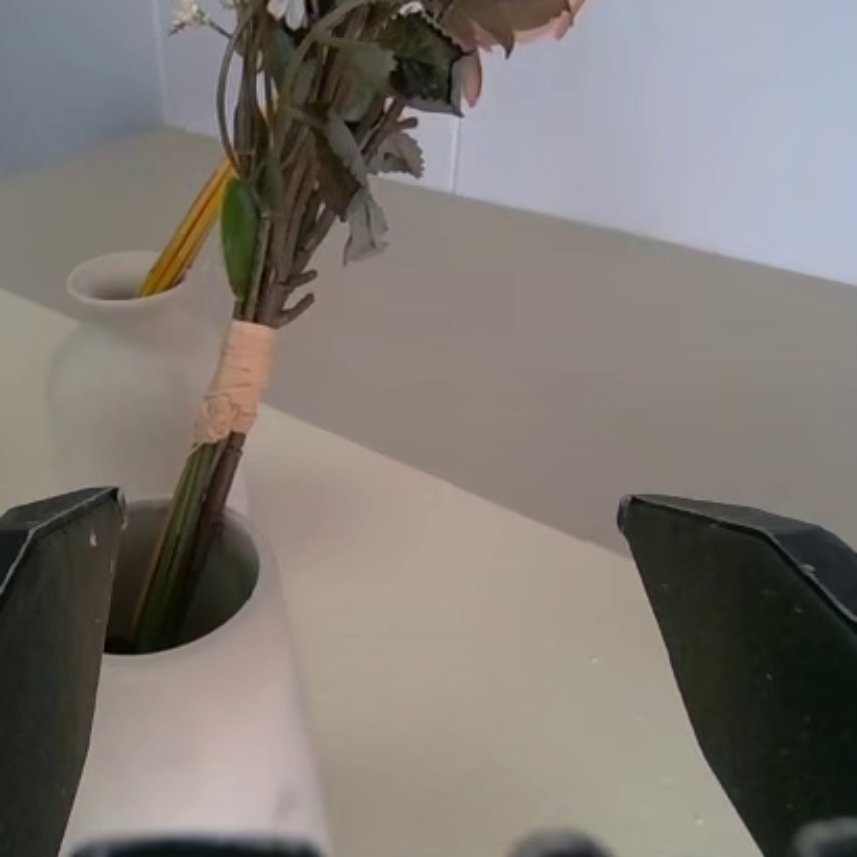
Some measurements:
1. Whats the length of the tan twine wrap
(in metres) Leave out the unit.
0.029
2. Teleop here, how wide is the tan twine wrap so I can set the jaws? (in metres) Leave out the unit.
0.011
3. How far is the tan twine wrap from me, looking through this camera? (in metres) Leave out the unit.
0.188
